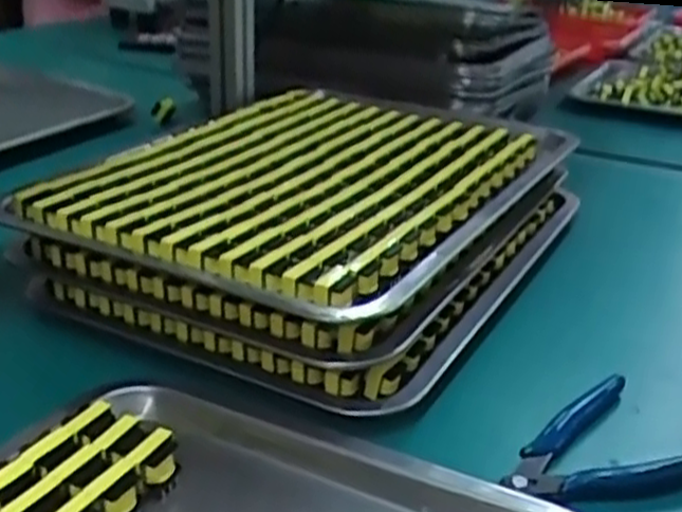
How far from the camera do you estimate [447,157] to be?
1.961 feet

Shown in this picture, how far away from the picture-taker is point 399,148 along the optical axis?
24.13 inches

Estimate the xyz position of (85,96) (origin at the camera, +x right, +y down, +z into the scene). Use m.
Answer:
(-0.301, -0.188, 0.945)

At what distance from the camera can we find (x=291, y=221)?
0.486 metres

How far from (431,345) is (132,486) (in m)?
0.190

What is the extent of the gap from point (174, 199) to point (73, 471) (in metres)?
0.209

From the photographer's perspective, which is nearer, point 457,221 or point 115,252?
point 115,252

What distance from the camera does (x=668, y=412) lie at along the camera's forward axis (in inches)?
37.84

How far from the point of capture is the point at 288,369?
1.434ft

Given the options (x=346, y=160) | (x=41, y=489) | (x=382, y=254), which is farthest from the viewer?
(x=346, y=160)

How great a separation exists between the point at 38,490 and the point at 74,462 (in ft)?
0.066

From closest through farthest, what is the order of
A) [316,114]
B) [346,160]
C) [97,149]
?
[346,160] → [316,114] → [97,149]

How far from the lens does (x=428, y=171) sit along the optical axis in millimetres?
575

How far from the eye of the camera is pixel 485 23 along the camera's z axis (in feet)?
2.486

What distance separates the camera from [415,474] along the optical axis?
358 millimetres

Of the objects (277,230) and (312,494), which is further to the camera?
(277,230)

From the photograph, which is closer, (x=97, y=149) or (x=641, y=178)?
(x=641, y=178)

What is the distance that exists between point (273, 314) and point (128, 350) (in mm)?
108

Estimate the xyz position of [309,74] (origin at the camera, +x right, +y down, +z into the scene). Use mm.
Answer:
(-35, -202, 880)

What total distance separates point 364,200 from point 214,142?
0.553 feet

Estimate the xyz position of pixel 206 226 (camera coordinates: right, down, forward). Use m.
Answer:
(-0.080, -0.017, 0.475)

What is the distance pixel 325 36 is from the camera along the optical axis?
0.877m
